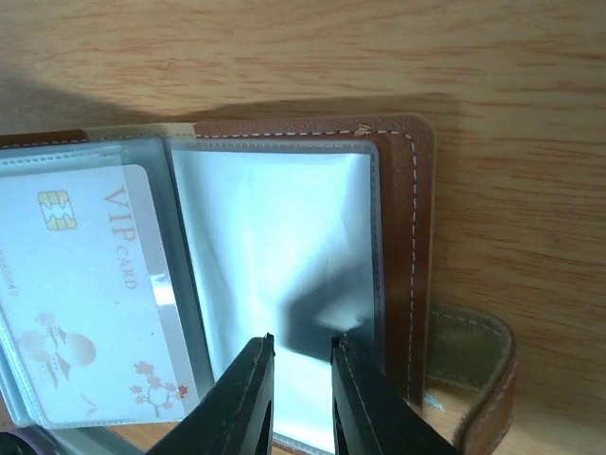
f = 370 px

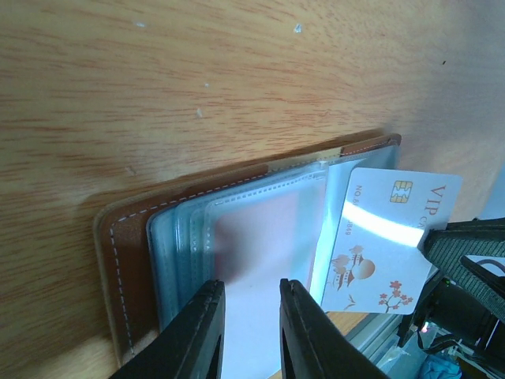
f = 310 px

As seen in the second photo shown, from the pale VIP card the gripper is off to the left.
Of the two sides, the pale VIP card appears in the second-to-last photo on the left.
